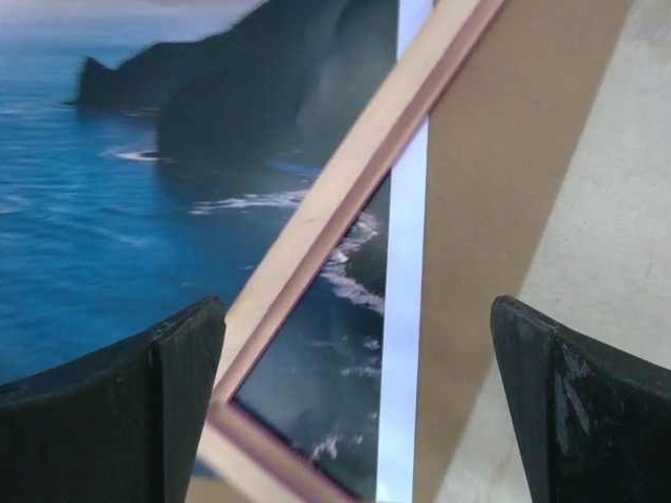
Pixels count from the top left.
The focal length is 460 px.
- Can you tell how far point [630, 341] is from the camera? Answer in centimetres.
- 19.2 centimetres
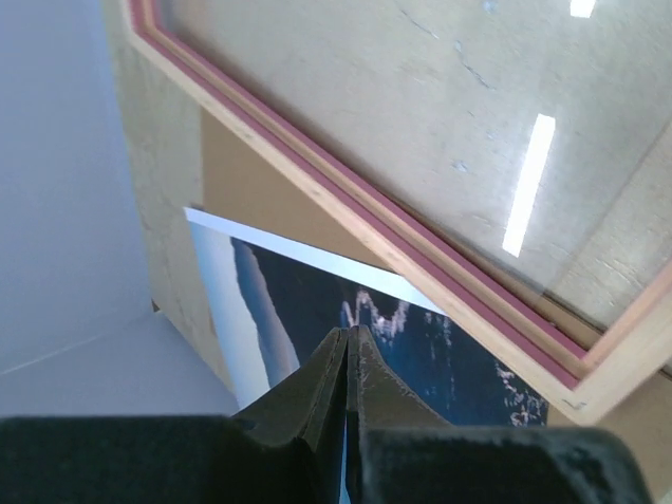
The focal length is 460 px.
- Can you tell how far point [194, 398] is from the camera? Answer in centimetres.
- 64.2 centimetres
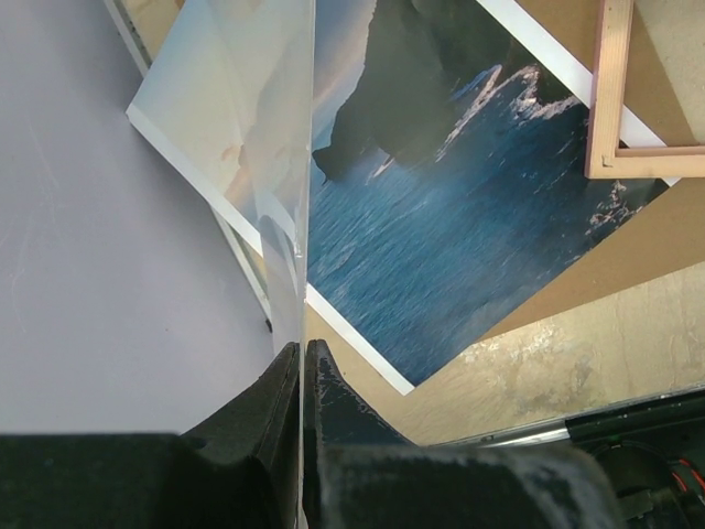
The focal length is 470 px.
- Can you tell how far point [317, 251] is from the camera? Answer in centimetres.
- 44.8 centimetres
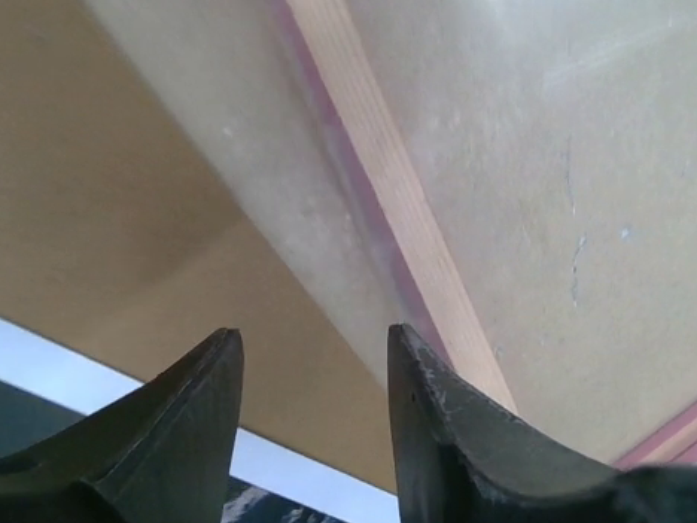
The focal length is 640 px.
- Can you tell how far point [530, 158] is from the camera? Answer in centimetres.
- 22.4 centimetres
